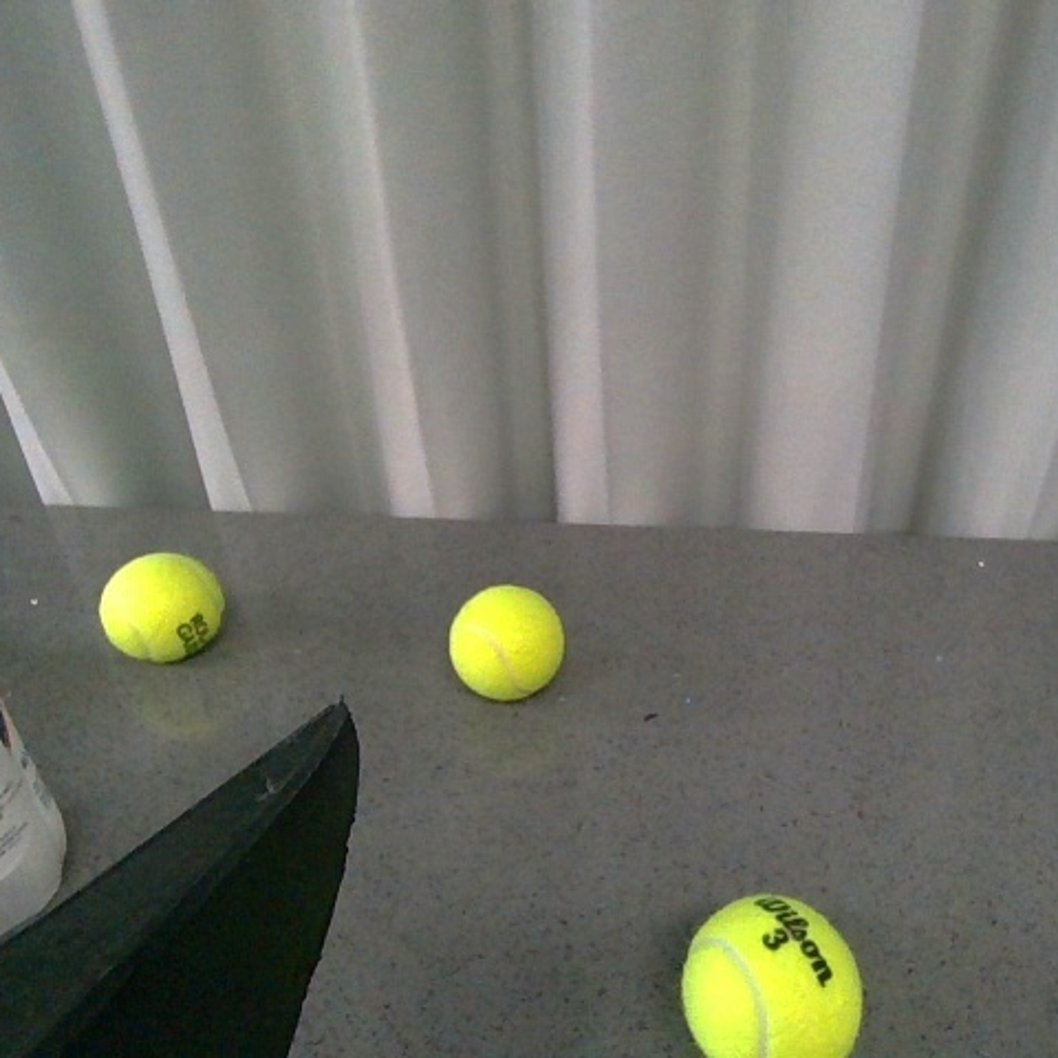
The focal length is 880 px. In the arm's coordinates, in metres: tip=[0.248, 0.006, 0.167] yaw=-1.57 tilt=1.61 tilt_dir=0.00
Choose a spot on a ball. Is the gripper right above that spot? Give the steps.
Ball: pixel (772, 986)
Spot straight below the gripper: below the image
Error right in the image ≈ 0.033 m
Error up in the image ≈ 0.121 m
Image right, in the arm's axes = (cos(yaw), sin(yaw)) = (cos(-1.57), sin(-1.57)) = (0.001, -1.000)
Image up, in the arm's axes = (-sin(yaw), cos(yaw)) = (1.000, 0.001)
Move = error right × image right + error up × image up = 0.033 × (0.001, -1.000) + 0.121 × (1.000, 0.001) = (0.121, -0.033) m
Target = tip + move = (0.248, 0.006) + (0.121, -0.033) = (0.369, -0.027) m
Distance to move = √(0.121² + (-0.033)²) = 0.125 m
Lined up (within 0.02 m)? 0.125 ≥ 0.02, so no
